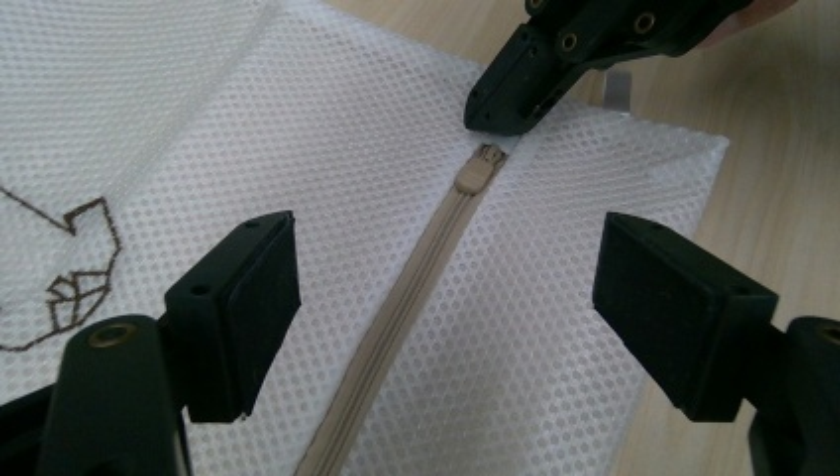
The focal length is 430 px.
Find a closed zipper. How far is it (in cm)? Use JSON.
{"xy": [397, 318], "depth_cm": 14.7}
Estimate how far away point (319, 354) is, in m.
0.142
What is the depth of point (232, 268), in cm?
7.5
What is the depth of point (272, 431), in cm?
13.3
